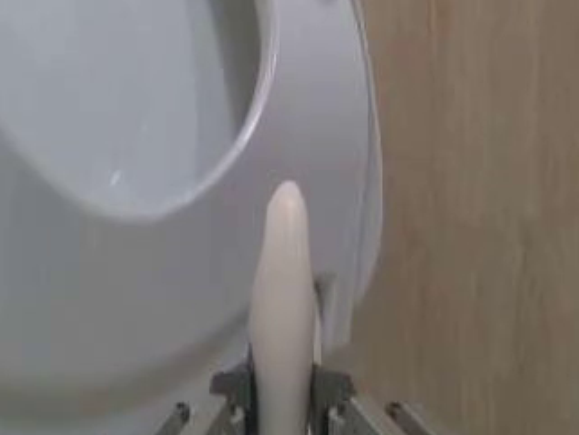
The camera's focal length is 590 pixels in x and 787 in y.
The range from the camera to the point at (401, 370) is 0.702 meters.
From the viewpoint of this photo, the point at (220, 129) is 0.409 meters away.
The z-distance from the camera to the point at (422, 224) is 0.694 meters.
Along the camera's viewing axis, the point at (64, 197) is 0.262 meters out.
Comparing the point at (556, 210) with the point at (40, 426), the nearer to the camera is the point at (40, 426).
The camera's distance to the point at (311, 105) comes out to 0.369 meters.
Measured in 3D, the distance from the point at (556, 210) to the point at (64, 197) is 0.499 meters.
